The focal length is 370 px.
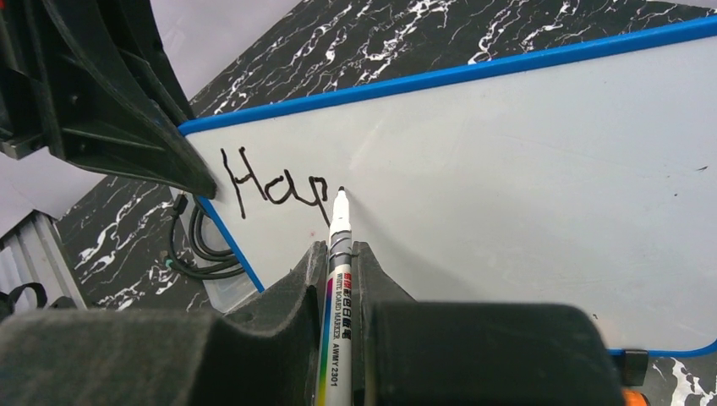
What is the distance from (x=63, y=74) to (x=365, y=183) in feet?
0.496

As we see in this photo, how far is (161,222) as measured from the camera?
1.592 feet

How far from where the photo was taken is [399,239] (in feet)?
0.697

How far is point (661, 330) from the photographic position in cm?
21.6

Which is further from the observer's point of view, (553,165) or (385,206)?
(385,206)

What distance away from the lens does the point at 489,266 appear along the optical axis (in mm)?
211

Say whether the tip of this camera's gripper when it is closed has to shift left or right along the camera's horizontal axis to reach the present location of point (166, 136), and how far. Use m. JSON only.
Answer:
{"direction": "left", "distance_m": 0.092}

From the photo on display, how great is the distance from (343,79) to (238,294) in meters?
0.328

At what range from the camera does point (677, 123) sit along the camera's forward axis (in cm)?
14.6

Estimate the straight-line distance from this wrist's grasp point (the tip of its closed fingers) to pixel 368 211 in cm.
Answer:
5.9

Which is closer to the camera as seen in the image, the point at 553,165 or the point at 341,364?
the point at 341,364

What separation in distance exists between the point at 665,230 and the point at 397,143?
0.137 m

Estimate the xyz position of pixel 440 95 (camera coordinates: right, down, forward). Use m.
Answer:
(0.035, -0.048, 0.157)

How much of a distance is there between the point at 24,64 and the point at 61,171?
526 millimetres

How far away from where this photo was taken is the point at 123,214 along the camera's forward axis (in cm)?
51.9

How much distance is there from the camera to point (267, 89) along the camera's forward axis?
564 millimetres

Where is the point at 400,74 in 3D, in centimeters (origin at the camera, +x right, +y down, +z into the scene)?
(5.5, -17.8, 49.1)

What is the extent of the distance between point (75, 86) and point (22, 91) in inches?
0.92

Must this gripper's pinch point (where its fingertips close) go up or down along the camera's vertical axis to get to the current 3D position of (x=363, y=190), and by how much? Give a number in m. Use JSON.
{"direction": "up", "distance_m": 0.026}

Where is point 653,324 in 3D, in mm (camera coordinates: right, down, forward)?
(174, 69, 214)

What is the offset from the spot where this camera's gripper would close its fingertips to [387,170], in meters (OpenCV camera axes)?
(0.022, -0.036, 0.037)

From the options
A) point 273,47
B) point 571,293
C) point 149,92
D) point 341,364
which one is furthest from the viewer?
point 273,47

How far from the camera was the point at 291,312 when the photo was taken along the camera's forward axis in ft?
0.249

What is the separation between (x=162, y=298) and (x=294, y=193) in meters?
0.306

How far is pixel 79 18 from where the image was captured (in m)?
0.154

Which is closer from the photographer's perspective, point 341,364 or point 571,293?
point 341,364

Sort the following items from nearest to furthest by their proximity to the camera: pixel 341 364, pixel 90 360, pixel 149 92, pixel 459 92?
pixel 90 360
pixel 341 364
pixel 459 92
pixel 149 92
